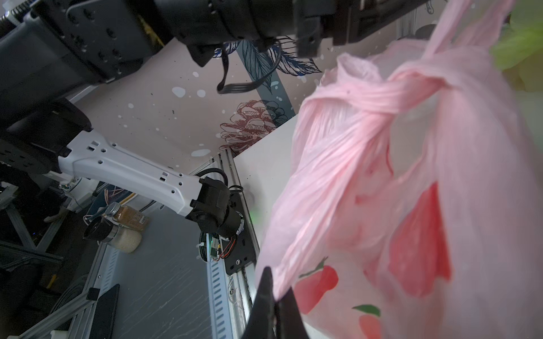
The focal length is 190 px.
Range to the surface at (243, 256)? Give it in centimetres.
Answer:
41.7cm
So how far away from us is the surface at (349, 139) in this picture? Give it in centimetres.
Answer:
6.9cm
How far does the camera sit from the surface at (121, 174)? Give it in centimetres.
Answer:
29.4cm
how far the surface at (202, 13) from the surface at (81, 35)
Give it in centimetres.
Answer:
9.7cm
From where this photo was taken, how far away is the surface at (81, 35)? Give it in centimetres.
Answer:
14.6cm
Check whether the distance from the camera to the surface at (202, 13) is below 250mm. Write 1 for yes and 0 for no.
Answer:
1
